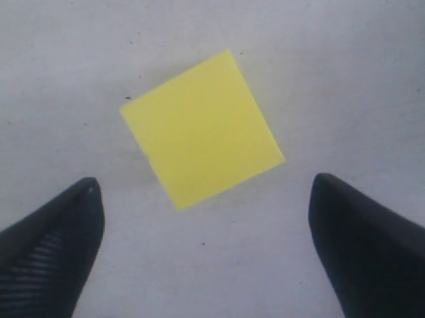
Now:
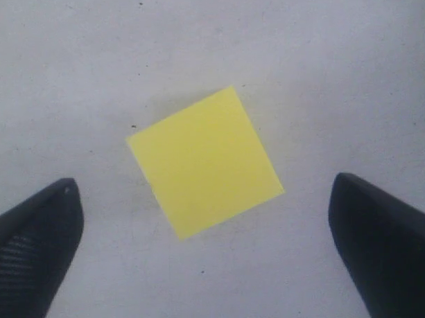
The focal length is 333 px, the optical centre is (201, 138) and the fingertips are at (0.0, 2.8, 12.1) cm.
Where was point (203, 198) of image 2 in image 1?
[201, 168]
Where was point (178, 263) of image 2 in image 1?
[178, 235]
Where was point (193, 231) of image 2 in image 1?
[191, 200]
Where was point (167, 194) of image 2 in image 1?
[164, 164]
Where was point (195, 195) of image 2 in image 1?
[192, 165]
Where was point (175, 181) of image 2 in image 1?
[171, 151]
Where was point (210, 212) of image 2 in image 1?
[208, 182]
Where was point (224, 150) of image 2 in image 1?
[221, 119]
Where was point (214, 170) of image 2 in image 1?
[211, 140]
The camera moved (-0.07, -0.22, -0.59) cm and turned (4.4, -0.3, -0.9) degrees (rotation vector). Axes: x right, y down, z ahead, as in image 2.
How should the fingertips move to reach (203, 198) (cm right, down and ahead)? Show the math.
Same point in image 1: (201, 168)
Lens distortion: small
Corrected for the turn = (201, 168) rotated by (-4.4, 0.3, 0.9) degrees = (202, 194)
Parallax in y = 194 - 198 = -4 px, too small to triangulate
Estimated depth ≈ 16.8 cm
Right of the camera = (x - centre x) * depth / focal length = (203 - 201) * 16.8 / 333 = 0.1 cm
Down from the camera = (y - centre y) * depth / focal length = (198 - 138) * 16.8 / 333 = 3.0 cm
Offset = (right, down, depth) - fingertips = (0.1, 3.0, 16.8) - (0.0, 2.8, 12.1) = (0.1, 0.2, 4.7) cm
Between the fingers? no
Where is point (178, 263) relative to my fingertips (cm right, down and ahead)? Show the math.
Same point in image 1: (178, 235)
Lens distortion: small
Corrected for the turn = (178, 235) rotated by (-4.4, 0.3, 0.9) degrees = (177, 263)
Parallax in x = 177 - 178 = -1 px, too small to triangulate
Estimated depth ≈ 23.7 cm
Right of the camera = (x - centre x) * depth / focal length = (178 - 201) * 23.7 / 333 = -1.6 cm
Down from the camera = (y - centre y) * depth / focal length = (263 - 138) * 23.7 / 333 = 8.9 cm
Offset = (right, down, depth) - fingertips = (-1.6, 8.9, 23.7) - (0.0, 2.8, 12.1) = (-1.6, 6.1, 11.6) cm
Between the fingers? no
